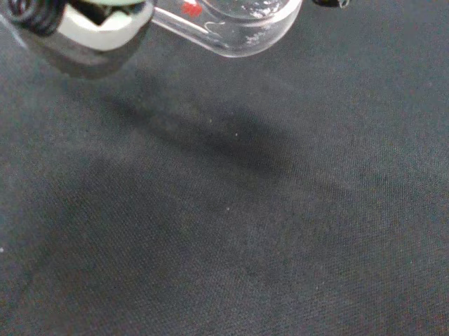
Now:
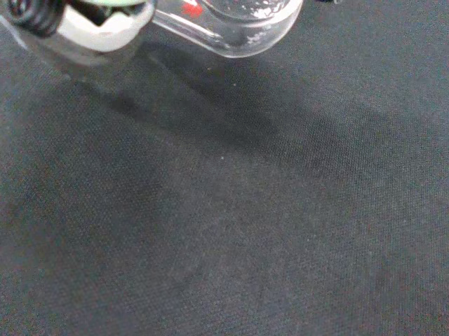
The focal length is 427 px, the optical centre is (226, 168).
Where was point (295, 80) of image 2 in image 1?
[293, 126]
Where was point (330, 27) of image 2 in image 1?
[324, 73]
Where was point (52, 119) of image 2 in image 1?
[62, 180]
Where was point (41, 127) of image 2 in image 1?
[52, 189]
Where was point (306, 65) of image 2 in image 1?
[304, 111]
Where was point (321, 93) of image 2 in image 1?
[320, 138]
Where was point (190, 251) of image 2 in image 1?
[201, 306]
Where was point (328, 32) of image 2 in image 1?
[323, 78]
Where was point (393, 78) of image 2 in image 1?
[390, 119]
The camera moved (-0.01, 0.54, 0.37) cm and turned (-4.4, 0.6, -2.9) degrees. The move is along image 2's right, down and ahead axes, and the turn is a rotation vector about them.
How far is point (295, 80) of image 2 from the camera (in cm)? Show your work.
Same point in image 1: (293, 126)
Lens distortion: small
Corrected for the turn = (293, 126) rotated by (4.4, -0.6, 2.9) degrees = (292, 96)
Parallax in y = 96 - 80 = 16 px
Pixels from centre = 96 - 168 = -72 px
Depth = (focal length * move down - pixels from centre * move ahead) / parallax = (427 * 0.54 - (-72) * 0.37) / 16 = (230.58 - (-26.64)) / 16 = 257.22 / 16 = 16.1 cm
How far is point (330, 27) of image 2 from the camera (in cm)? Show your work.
Same point in image 1: (324, 73)
Lens distortion: small
Corrected for the turn = (324, 73) rotated by (4.4, -0.6, 2.9) degrees = (327, 43)
Parallax in y = 43 - 27 = 16 px
Pixels from centre = 43 - 168 = -125 px
Depth = (focal length * move down - pixels from centre * move ahead) / parallax = (427 * 0.54 - (-125) * 0.37) / 16 = (230.58 - (-46.25)) / 16 = 276.83 / 16 = 17.3 cm
